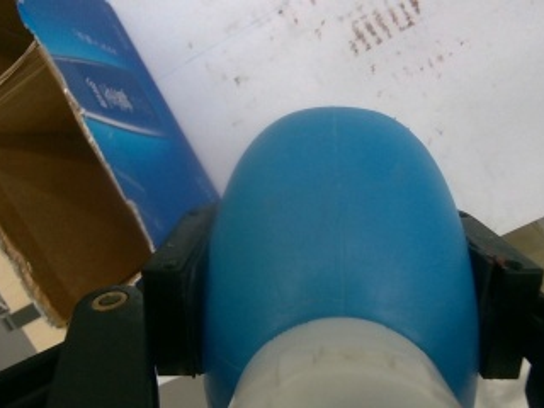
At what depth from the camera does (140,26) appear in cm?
37.6

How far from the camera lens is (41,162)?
316 mm

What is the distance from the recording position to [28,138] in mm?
313

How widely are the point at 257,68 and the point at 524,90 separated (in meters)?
0.254

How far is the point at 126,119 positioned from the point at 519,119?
0.348 m

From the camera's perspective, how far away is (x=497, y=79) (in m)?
0.336

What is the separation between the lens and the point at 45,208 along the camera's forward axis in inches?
11.62

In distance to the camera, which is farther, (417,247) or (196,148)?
(196,148)

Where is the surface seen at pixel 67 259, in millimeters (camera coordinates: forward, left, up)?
(289, 157, -42)

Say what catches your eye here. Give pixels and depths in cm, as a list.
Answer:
- open blue carton (70, 179): 34.0 cm

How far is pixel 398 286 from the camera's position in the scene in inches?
2.69

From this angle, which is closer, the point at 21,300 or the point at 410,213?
the point at 410,213

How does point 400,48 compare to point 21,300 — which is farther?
point 21,300

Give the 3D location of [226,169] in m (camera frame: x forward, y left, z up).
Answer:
(0.386, 0.046, 0.036)

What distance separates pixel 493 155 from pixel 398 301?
1.127 feet

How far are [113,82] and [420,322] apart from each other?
0.291 m

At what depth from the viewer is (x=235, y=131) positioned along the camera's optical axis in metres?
0.377

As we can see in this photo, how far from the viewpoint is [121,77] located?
31.0cm
